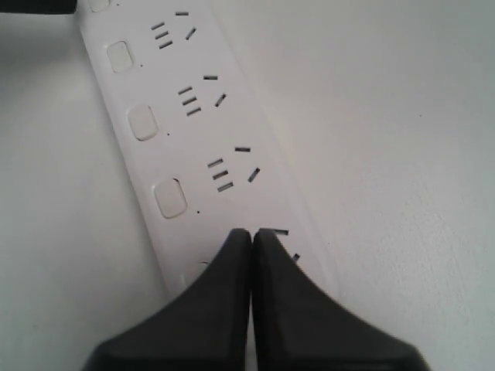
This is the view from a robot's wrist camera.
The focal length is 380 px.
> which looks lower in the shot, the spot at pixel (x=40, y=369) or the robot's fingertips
The spot at pixel (x=40, y=369) is lower in the shot.
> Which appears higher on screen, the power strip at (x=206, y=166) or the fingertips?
In the frame, the power strip at (x=206, y=166) appears higher than the fingertips.
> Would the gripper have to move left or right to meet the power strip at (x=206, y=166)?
Left, as far as I can tell.
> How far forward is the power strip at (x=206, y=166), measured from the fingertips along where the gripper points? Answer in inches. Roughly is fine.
Estimated 3 in.
